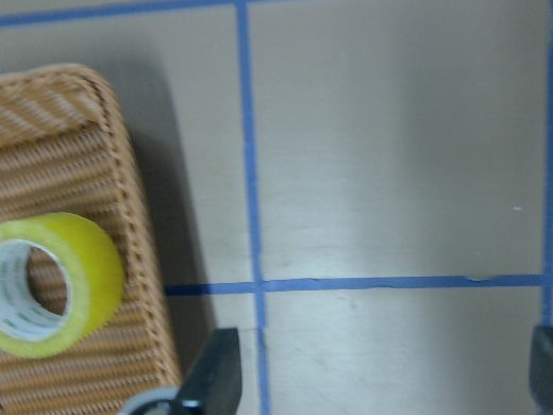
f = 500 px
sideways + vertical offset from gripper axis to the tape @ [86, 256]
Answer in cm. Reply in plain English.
Go 21.8 cm left and 3.5 cm down.
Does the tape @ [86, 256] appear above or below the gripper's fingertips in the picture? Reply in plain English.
In the picture, the tape @ [86, 256] is above the gripper's fingertips.
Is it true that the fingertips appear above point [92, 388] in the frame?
Yes.
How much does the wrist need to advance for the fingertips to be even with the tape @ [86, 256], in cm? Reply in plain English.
21.6 cm or so.
